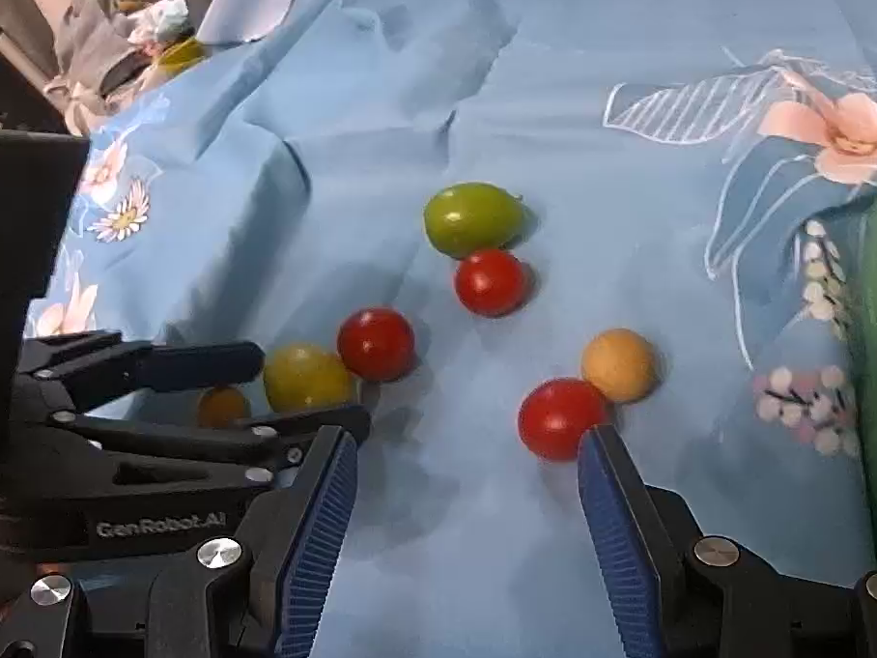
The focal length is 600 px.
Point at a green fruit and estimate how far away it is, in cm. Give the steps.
Position in the image: (466, 218)
Opposite edges: (425, 231), (520, 203)
Size in the image = √((520 - 425)² + (231 - 203)²) = 99 px
Physical size ≈ 4.4 cm
Depth = focal length × physical size / size in the image = 600 × 4.4 / 99 = 26.7 cm
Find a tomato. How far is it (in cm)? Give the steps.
Position in the image: (376, 345)
Opposite edges: (336, 344), (413, 344)
Size in the image = 413 - 336 = 77 px
Physical size ≈ 3.2 cm
Depth = focal length × physical size / size in the image = 600 × 3.2 / 77 = 24.9 cm
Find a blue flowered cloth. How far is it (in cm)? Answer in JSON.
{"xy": [697, 87], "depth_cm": 26.4}
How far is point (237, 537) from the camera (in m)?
0.08
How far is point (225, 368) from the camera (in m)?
0.23
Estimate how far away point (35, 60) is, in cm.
113.7
